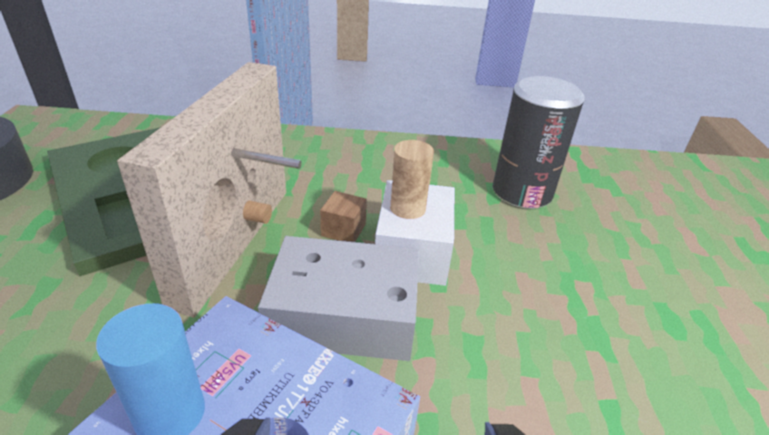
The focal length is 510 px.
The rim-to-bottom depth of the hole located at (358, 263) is 0.4 cm.
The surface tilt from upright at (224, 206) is 33 degrees.
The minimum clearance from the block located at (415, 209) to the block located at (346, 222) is 1.7 cm.
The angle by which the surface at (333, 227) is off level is 90 degrees.
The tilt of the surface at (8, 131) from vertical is 90 degrees.
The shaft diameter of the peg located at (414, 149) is 3.2 cm.
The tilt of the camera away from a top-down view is 52 degrees.
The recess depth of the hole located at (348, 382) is 0.4 cm.
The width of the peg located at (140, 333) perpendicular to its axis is 3.8 cm.
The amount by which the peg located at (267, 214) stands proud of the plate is 1.9 cm.
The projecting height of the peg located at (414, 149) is 5.9 cm.
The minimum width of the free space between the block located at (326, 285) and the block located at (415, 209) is 0.5 cm.
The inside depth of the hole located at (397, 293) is 1.0 cm.
